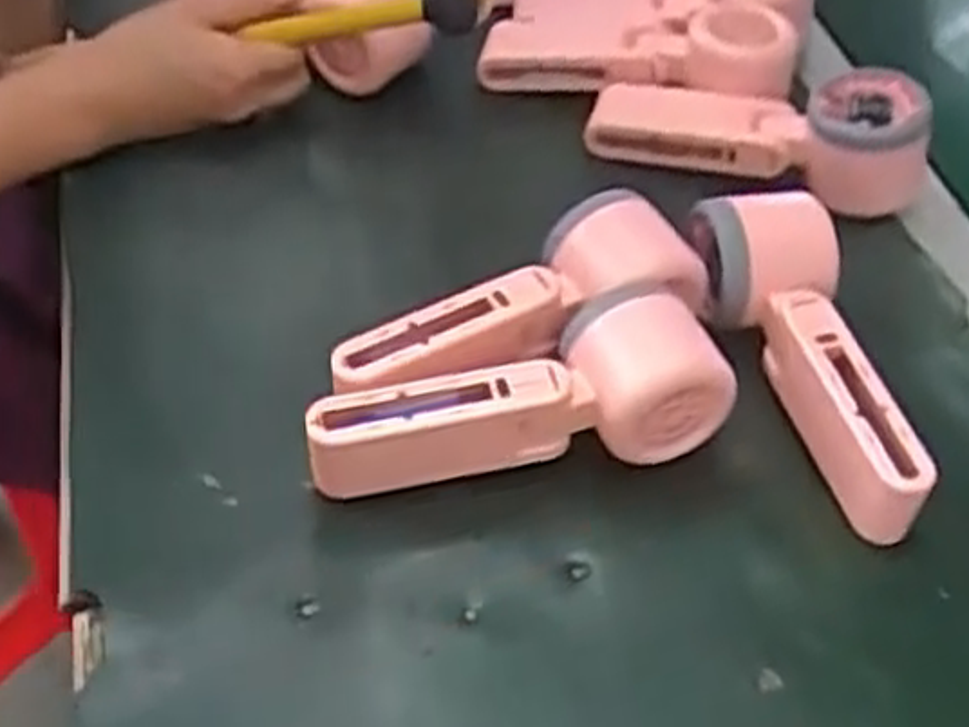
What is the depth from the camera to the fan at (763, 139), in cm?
66.2
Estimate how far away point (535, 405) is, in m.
0.50
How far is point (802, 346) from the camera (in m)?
0.52
